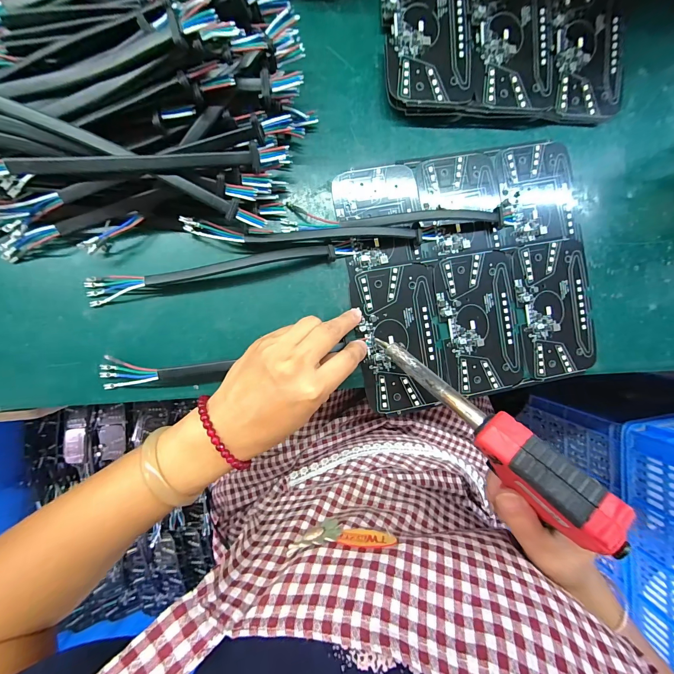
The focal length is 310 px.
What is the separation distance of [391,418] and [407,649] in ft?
0.82

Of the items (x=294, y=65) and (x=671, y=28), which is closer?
(x=294, y=65)

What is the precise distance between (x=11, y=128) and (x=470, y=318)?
0.36 m

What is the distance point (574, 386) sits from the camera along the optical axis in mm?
1023

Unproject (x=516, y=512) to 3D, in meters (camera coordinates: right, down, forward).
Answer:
(0.123, 0.120, 0.210)

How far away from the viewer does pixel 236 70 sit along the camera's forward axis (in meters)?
0.21

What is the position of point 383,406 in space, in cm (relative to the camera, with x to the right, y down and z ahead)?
(4.2, 6.4, 28.1)

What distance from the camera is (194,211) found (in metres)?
0.24

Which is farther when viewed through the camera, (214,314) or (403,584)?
(214,314)

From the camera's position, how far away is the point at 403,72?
26.1 centimetres

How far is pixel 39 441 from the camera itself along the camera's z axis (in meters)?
0.74

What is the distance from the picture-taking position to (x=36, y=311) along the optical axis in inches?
9.54

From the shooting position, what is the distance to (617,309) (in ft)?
1.01

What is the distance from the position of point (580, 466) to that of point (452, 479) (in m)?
0.72

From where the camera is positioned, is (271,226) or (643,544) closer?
(271,226)

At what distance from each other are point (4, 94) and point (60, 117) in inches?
1.13

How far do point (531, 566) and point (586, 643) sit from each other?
0.04 meters

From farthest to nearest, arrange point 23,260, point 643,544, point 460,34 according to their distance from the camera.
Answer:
point 643,544 > point 460,34 > point 23,260

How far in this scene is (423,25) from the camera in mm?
262

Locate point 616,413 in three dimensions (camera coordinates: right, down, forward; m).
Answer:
(0.843, 0.232, 0.923)

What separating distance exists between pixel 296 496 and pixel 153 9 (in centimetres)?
37.2

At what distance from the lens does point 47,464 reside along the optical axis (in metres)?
0.72

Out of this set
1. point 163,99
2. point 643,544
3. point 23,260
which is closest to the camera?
point 163,99
